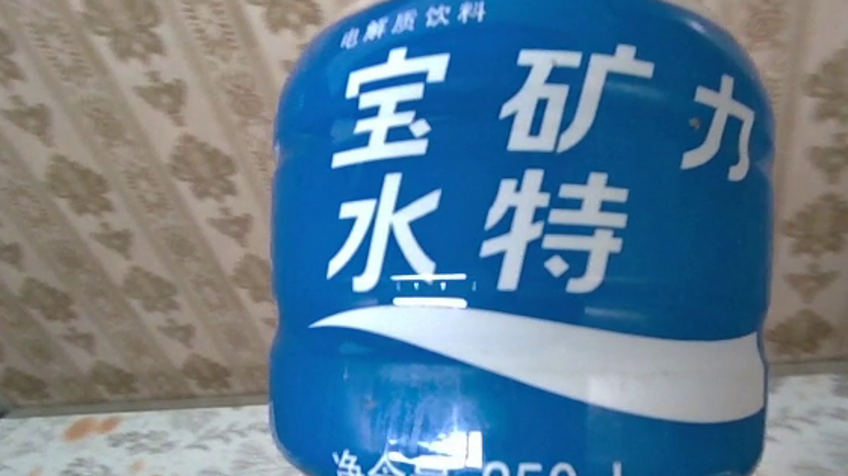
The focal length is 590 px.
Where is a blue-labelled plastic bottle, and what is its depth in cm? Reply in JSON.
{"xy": [522, 241], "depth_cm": 6.1}
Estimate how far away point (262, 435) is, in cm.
68.4
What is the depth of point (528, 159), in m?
0.061
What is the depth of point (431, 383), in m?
0.061
